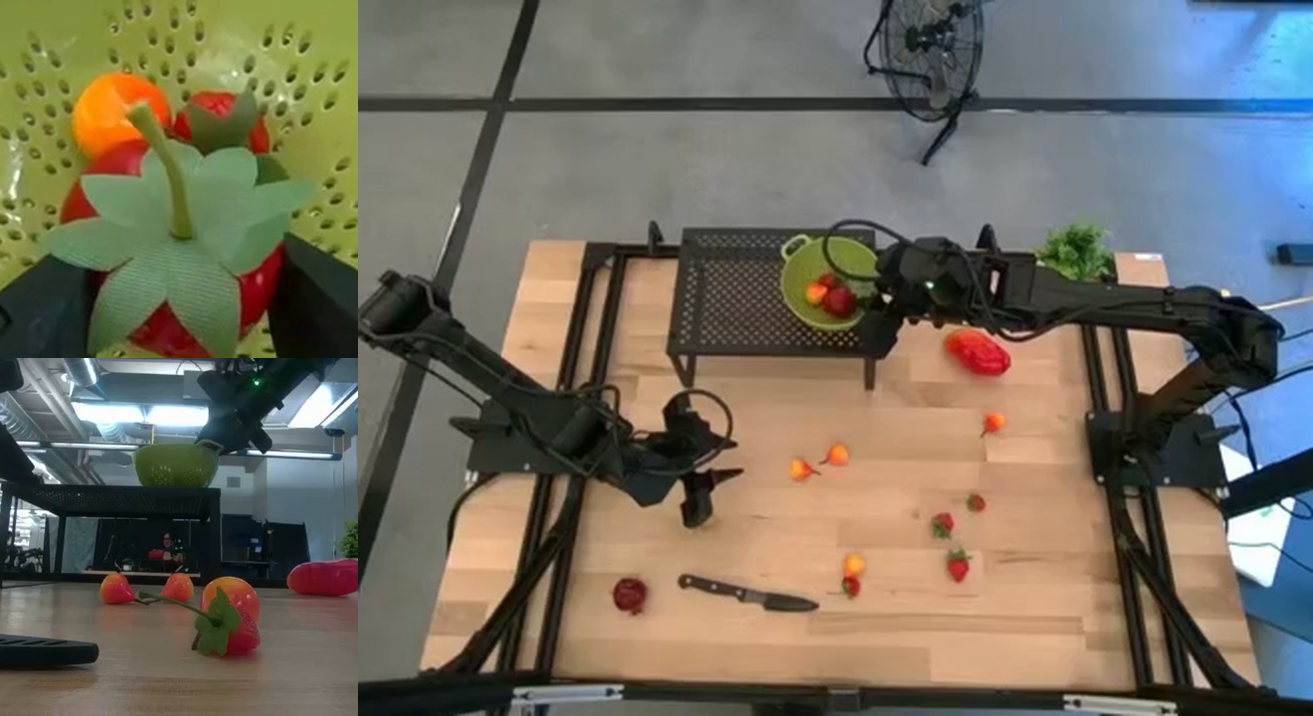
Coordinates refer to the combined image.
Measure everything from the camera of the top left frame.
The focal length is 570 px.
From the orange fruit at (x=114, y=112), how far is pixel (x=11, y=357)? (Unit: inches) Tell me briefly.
4.7 inches or so.
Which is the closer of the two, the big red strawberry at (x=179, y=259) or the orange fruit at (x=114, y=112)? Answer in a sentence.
That's the big red strawberry.
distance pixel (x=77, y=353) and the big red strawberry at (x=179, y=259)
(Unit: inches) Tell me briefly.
About 0.8 inches apart.
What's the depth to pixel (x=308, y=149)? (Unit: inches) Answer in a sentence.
It's about 7.2 inches away.
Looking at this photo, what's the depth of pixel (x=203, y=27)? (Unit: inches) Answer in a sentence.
Pixel (x=203, y=27) sits about 7.7 inches away.
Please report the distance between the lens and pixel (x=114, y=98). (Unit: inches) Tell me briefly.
Maybe 6.9 inches.
